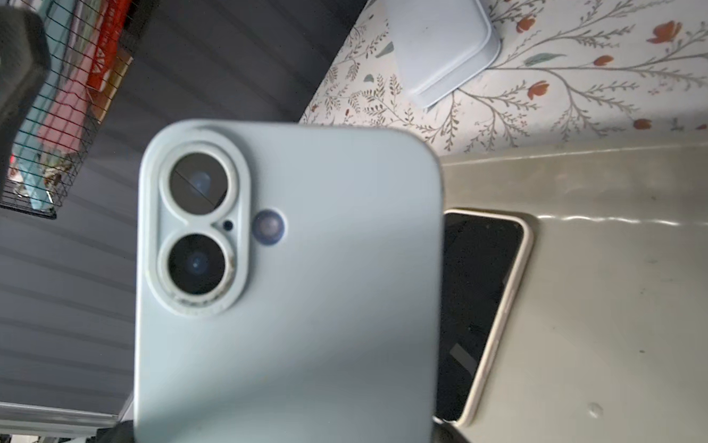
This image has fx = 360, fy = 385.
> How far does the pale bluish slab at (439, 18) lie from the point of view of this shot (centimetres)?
40.6 cm
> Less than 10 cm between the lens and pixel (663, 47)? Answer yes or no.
no
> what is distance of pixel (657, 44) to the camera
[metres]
0.295 m
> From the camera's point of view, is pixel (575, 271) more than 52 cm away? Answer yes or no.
no
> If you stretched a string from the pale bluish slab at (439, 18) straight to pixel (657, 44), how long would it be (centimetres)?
18.4 cm
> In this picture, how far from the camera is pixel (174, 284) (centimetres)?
7.5 cm
